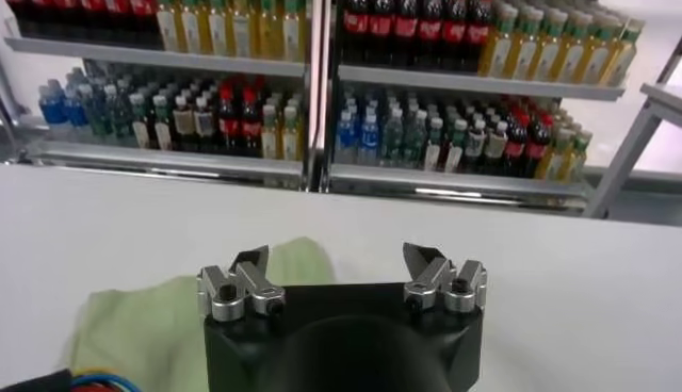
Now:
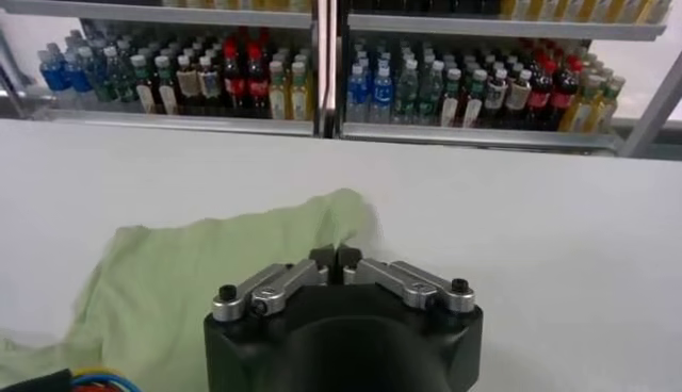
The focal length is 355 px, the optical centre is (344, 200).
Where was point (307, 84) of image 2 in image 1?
[298, 127]
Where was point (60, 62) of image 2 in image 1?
[59, 97]
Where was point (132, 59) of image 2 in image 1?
[131, 97]
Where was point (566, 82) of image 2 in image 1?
[539, 134]
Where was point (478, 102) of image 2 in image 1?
[459, 150]
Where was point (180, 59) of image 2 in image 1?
[177, 99]
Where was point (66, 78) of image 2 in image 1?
[64, 112]
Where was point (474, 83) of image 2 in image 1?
[455, 132]
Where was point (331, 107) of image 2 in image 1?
[321, 147]
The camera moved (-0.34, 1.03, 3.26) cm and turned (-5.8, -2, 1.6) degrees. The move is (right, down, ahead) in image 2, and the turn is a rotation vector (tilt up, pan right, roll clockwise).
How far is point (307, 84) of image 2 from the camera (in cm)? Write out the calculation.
Same point in image 1: (298, 127)
Lens distortion: small
With the camera's turn undone = (298, 127) rotated by (5.8, 2, -1.6) degrees = (307, 90)
Parallax in y = 90 - 84 = 6 px, too small to triangulate
Estimated depth ~ 110.1 cm
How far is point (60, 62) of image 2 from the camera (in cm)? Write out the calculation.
Same point in image 1: (59, 97)
Lens distortion: small
With the camera's turn undone = (59, 97) rotated by (5.8, 2, -1.6) degrees = (66, 68)
Parallax in x = 66 - 60 = 6 px, too small to triangulate
Estimated depth ~ 109.2 cm
